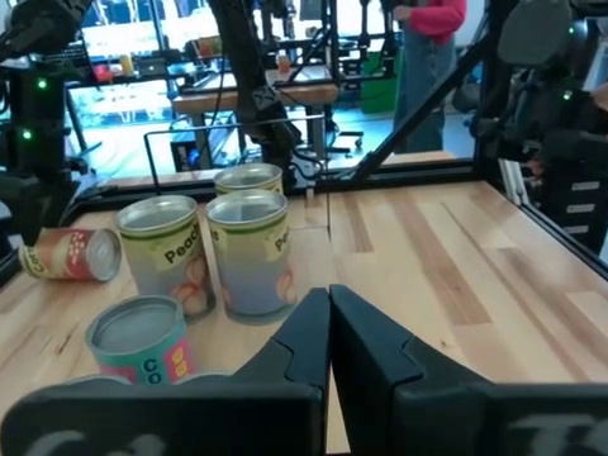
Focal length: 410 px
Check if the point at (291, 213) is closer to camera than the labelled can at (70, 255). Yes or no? No
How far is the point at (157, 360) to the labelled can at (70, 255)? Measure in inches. Around 11.9 in
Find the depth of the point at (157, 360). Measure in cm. Around 25.8 cm
